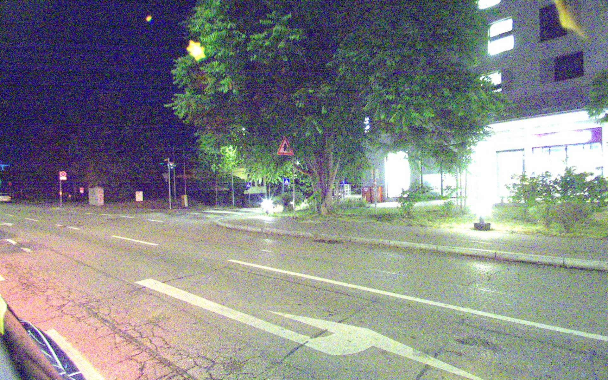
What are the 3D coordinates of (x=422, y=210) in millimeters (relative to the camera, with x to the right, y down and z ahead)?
(5626, 952, 14469)

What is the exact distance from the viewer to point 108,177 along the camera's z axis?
1142 inches

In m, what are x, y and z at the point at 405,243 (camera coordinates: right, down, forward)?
(2.50, 1.23, 7.42)

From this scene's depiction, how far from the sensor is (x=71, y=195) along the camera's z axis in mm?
41509

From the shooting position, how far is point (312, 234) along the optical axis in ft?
29.9

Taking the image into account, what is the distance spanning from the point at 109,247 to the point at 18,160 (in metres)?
49.8

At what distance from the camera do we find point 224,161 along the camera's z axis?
30.0 metres

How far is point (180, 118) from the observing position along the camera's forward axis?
35.5ft

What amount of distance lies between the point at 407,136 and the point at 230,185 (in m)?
31.1

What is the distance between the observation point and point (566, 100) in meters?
16.3

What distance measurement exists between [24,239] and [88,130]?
86.1 feet

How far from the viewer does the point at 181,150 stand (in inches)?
1475

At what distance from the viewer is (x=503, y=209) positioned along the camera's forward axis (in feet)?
43.6

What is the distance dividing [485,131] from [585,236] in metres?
5.05

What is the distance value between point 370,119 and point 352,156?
6.95 ft

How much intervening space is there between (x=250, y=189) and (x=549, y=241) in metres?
39.8

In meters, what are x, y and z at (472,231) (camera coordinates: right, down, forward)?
(4.57, 1.09, 8.33)

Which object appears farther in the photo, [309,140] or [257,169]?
[257,169]

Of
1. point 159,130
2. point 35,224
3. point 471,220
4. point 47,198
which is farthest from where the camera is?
point 47,198

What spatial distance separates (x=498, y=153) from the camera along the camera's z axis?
18753mm

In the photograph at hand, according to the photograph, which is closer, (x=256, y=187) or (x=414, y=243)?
(x=414, y=243)

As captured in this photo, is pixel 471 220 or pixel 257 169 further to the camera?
pixel 257 169

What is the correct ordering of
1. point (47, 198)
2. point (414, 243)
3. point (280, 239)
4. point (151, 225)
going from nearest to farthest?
point (414, 243), point (280, 239), point (151, 225), point (47, 198)
